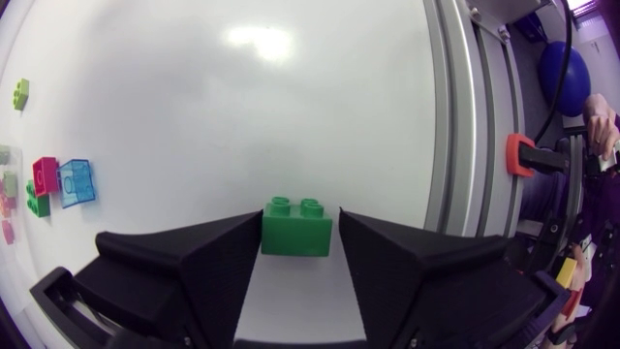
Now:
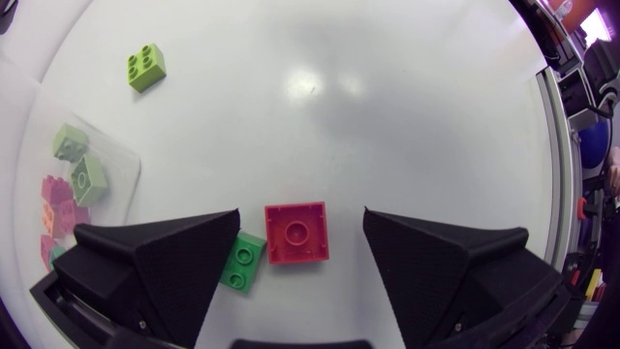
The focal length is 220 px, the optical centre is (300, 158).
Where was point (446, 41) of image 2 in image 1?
out of view
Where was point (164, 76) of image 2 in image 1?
[28, 96]
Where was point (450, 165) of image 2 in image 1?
[126, 105]
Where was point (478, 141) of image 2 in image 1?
[171, 63]
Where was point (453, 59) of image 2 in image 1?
out of view
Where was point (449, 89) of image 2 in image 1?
[151, 22]
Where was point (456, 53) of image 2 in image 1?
out of view
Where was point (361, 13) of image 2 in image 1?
out of view
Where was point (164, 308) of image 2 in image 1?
on the gripper
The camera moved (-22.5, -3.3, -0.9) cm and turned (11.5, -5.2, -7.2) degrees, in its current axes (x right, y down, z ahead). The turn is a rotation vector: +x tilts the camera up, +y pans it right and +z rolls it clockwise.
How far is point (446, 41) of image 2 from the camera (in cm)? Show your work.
Match in image 1: out of view, so can't triangulate
Depth by eye ≈ 17.0 cm
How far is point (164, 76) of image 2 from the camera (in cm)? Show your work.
Match in image 1: (28, 96)
Lens distortion: too large to triangulate
Depth by eye ≈ 15.4 cm
